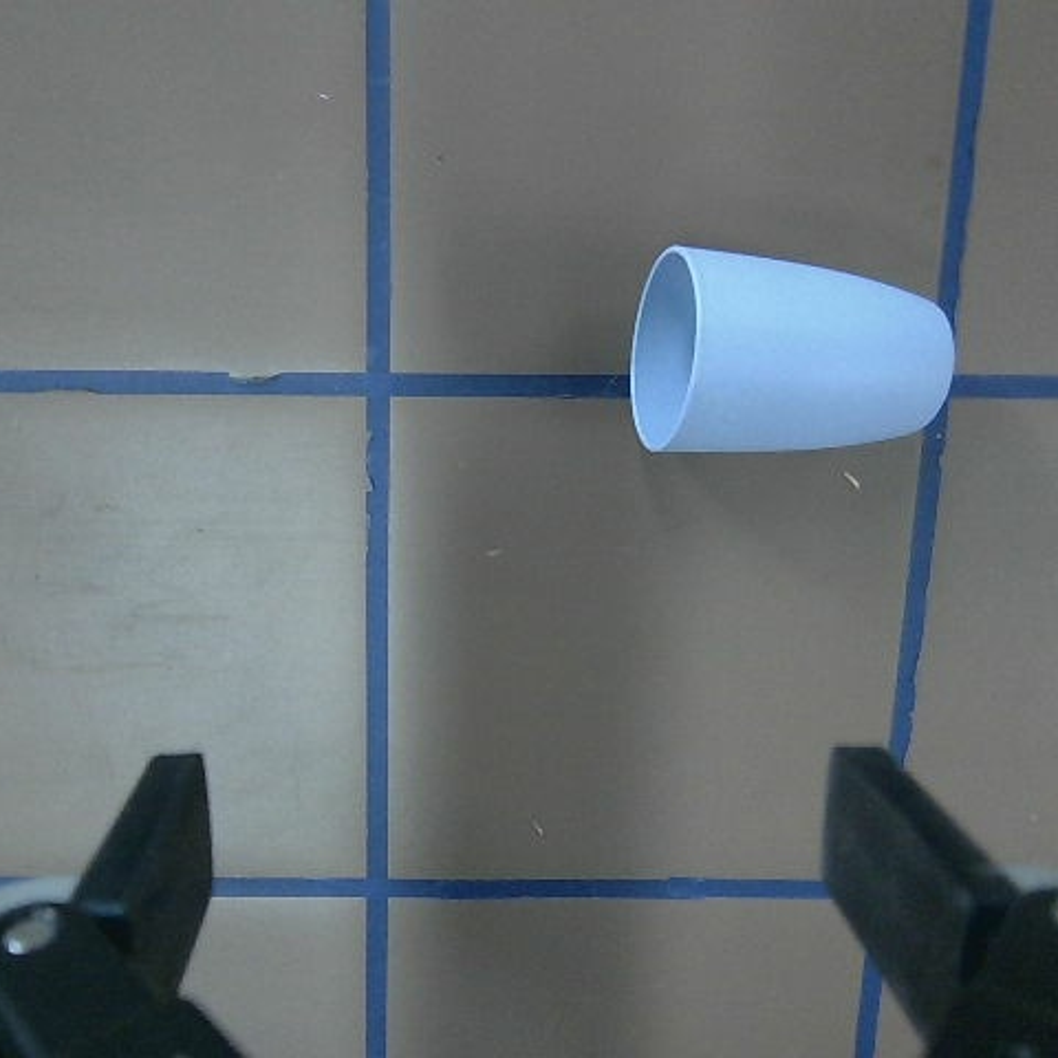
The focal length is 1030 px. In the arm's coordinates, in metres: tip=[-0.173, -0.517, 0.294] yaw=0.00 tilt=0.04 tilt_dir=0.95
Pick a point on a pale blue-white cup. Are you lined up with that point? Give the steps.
Pale blue-white cup: pixel (763, 353)
Going straight down, the gripper lands at: (469, 497)
Offset right in the picture ≈ 0.102 m
Offset up in the picture ≈ 0.060 m
Picture right, in the arm's axes = (cos(yaw), sin(yaw)) = (cos(0.00), sin(0.00)) = (1.000, 0.000)
Picture up, in the arm's axes = (-sin(yaw), cos(yaw)) = (0.000, 1.000)
Move = offset right * picture right + offset up * picture up = 0.102 * (1.000, 0.000) + 0.060 * (0.000, 1.000) = (0.102, 0.060) m
Goal = tip + move = (-0.173, -0.517) + (0.102, 0.060) = (-0.071, -0.457) m
Distance to move = sqrt(0.102^2 + 0.060^2) = 0.118 m
Lined up (within 0.02 m)? 0.118 >= 0.02, so no
